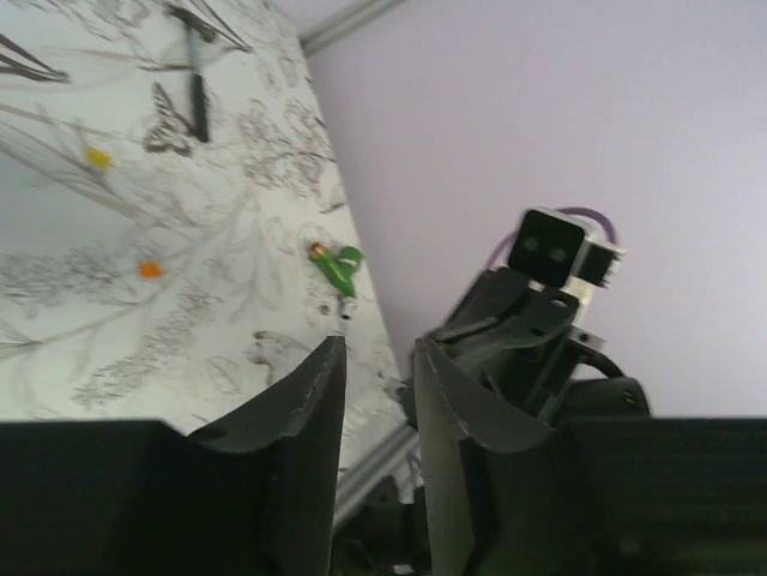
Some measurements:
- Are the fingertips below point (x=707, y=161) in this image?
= yes
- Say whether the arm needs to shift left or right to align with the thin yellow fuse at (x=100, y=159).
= left
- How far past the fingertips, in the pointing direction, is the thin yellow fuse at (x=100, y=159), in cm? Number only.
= 24.9
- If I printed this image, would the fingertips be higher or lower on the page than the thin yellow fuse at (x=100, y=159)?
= lower
